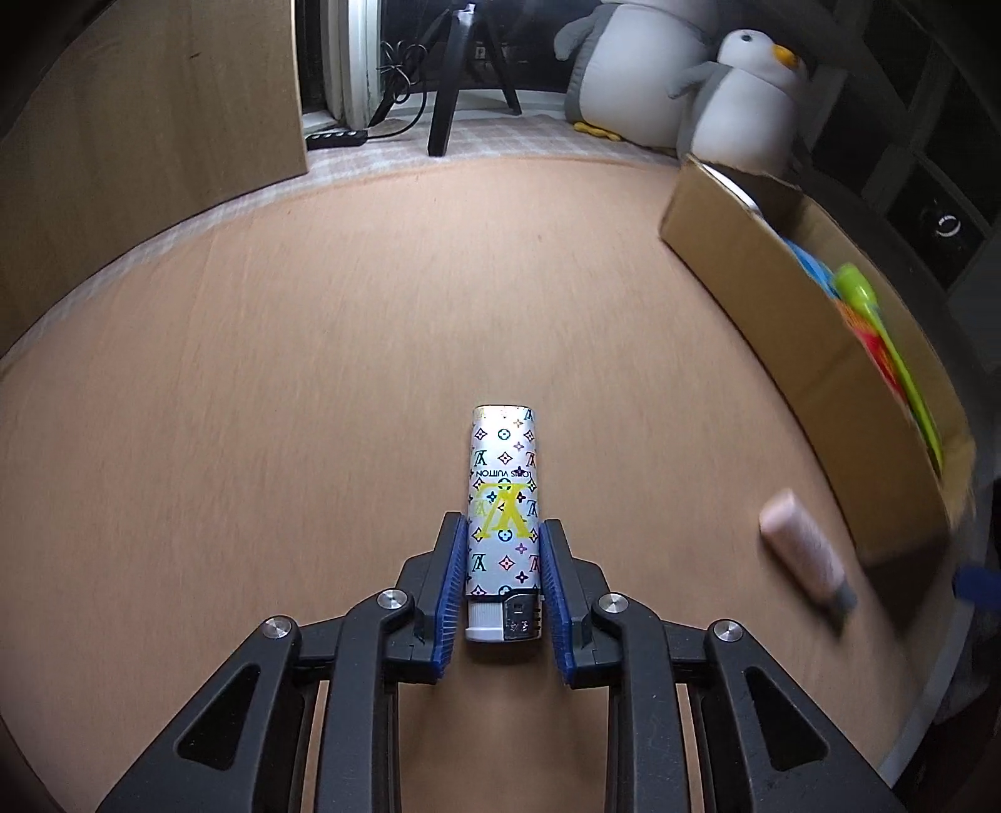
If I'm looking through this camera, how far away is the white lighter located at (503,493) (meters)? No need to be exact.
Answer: 0.12 meters
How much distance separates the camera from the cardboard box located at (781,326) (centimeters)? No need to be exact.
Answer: 16 centimeters
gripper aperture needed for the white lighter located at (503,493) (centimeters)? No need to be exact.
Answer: 2 centimeters
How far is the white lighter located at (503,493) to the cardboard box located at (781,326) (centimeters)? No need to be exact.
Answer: 17 centimeters
